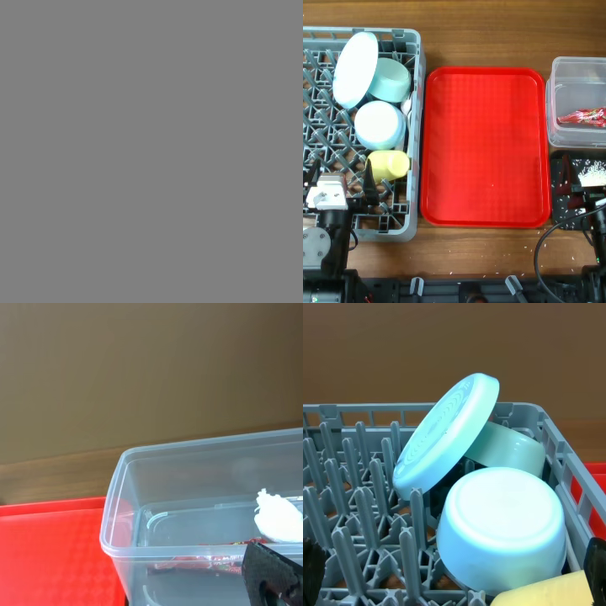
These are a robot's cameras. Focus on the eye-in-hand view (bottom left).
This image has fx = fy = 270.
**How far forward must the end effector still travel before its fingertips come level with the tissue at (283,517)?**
around 16.3 cm

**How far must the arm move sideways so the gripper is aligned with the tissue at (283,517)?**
right 18.1 cm

